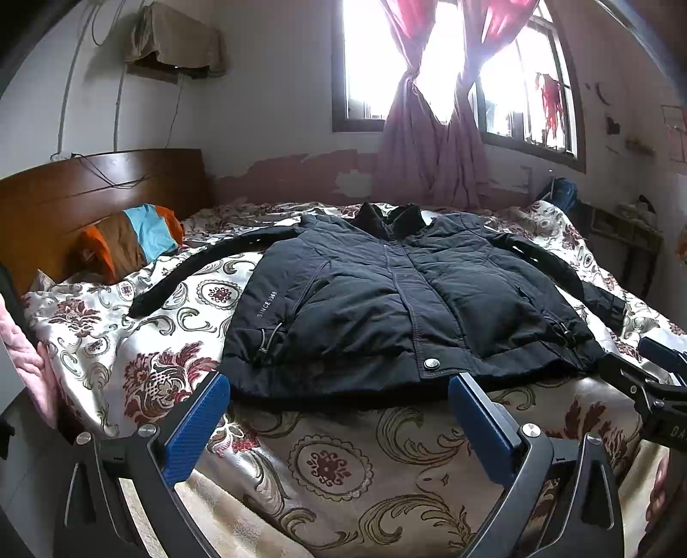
Distance of the surface at 487,155 from the lens? (in meters)
1.198 m
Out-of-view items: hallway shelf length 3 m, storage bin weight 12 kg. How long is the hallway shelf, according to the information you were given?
The hallway shelf is 3 m long.
how far the surface at 526,246 from the surface at 240,112
(in meters)
1.644 m
What's the camera depth reading for the floral bedspread at 326,464? (in meters)
0.211 m
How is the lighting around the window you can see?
The window is very bright and overexposed compared with the dimmer room.
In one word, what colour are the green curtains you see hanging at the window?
Pink
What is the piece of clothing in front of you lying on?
A bed with a patterned cover
Give the 3D distance separating the floral bedspread at 326,464 and the dark navy padded jacket at 387,301. (in meters)
0.197 m
